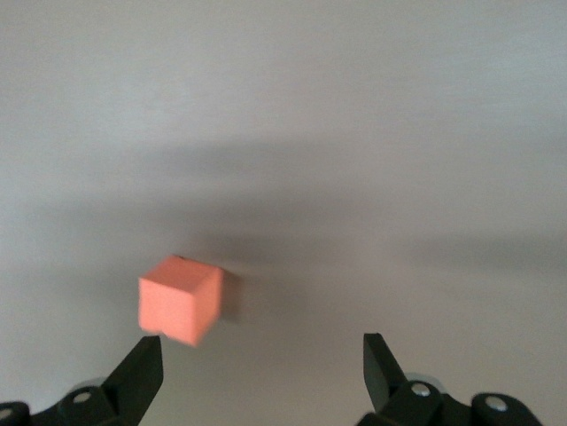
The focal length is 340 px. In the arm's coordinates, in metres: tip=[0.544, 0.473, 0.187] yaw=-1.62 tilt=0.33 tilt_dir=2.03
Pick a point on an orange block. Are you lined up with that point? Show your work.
Orange block: at (180, 299)
Where the gripper would land: (328, 223)
Offset right in the image ≈ -0.125 m
Offset up in the image ≈ -0.060 m
Image right, in the arm's axes = (cos(yaw), sin(yaw)) = (cos(-1.62), sin(-1.62)) = (-0.049, -0.999)
Image up, in the arm's axes = (-sin(yaw), cos(yaw)) = (0.999, -0.049)
Move = offset right × image right + offset up × image up = -0.125 × (-0.049, -0.999) + (-0.060) × (0.999, -0.049) = (-0.054, 0.128) m
New position = tip + move = (0.544, 0.473) + (-0.054, 0.128) = (0.490, 0.601) m
Length of the move = √((-0.054)² + 0.128²) = 0.139 m
Lined up (within 0.02 m)? 0.139 ≥ 0.02, so no
